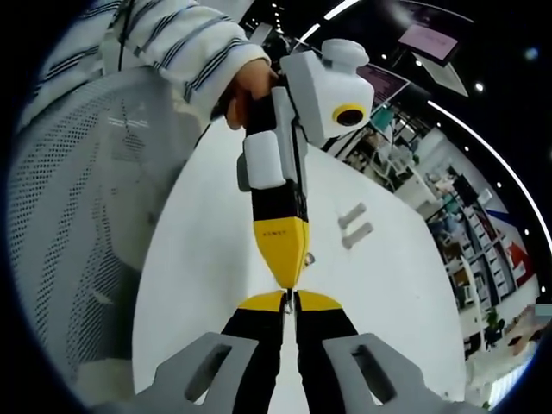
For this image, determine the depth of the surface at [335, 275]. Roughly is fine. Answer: Around 0.27 metres.
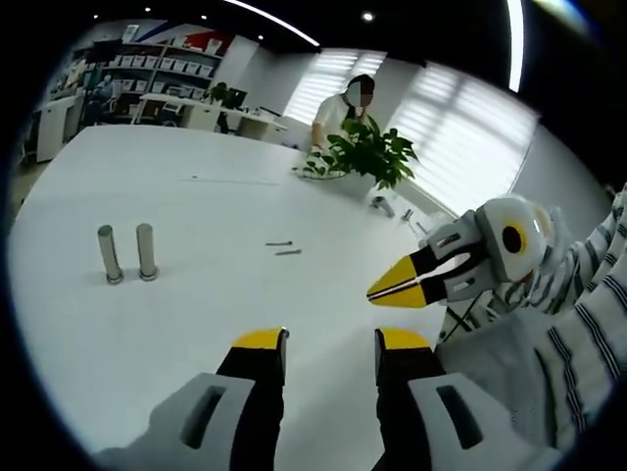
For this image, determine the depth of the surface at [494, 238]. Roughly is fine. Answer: Around 0.14 metres.
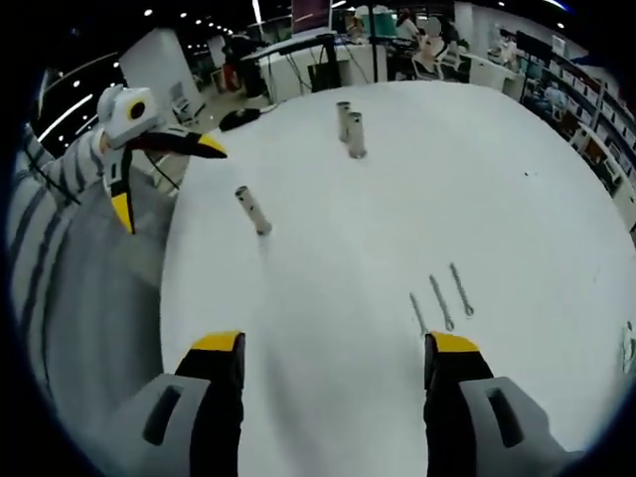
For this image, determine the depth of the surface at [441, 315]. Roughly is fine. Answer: Around 0.15 metres.
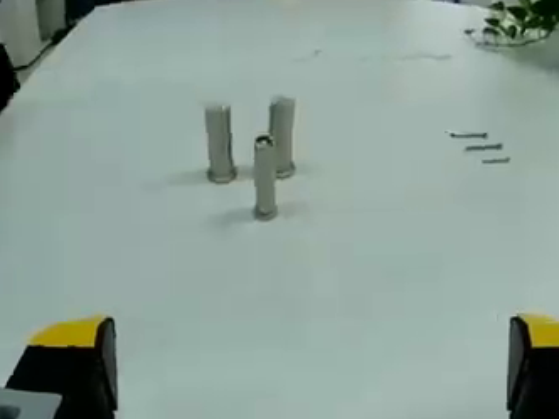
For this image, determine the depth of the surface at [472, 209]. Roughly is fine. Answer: Around 0.27 metres.
